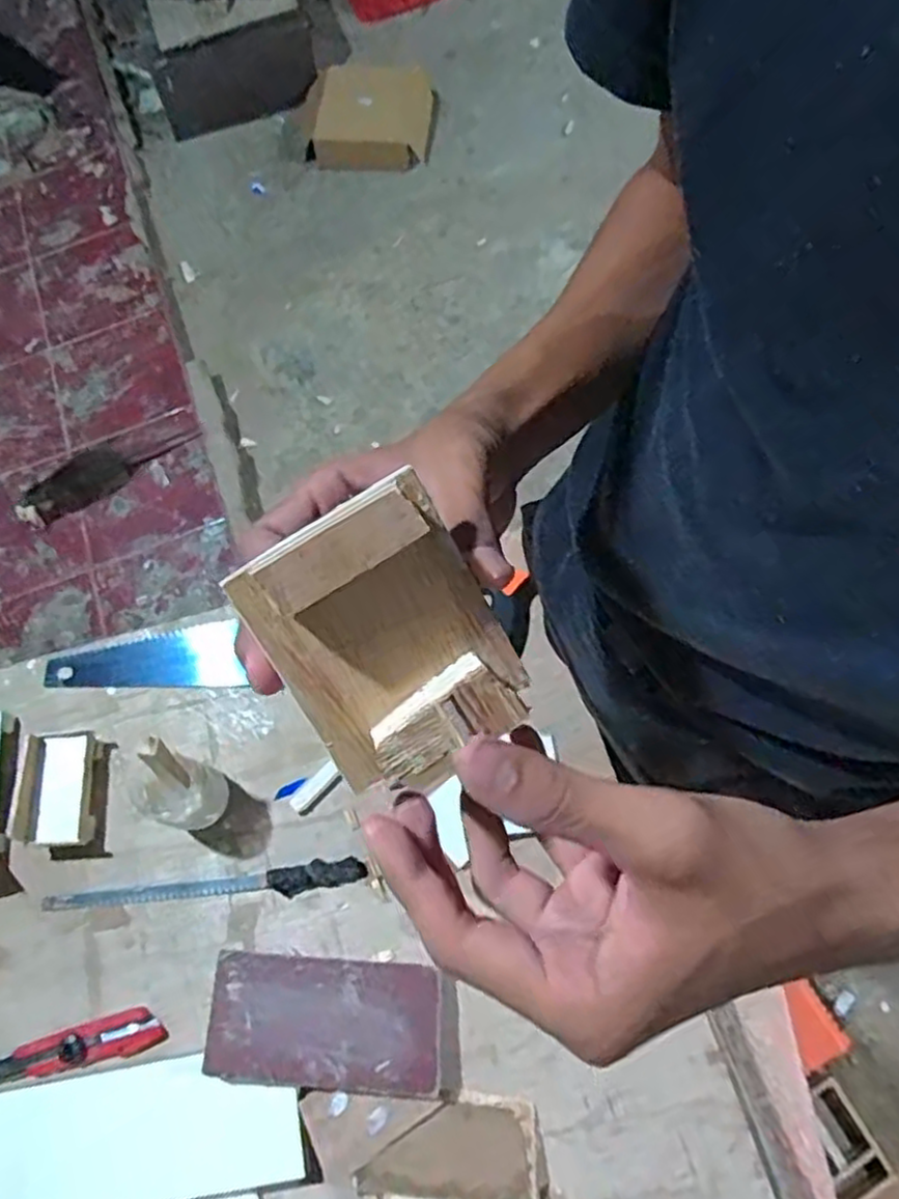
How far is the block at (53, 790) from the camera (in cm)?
72.5
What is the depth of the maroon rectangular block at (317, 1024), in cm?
61.5
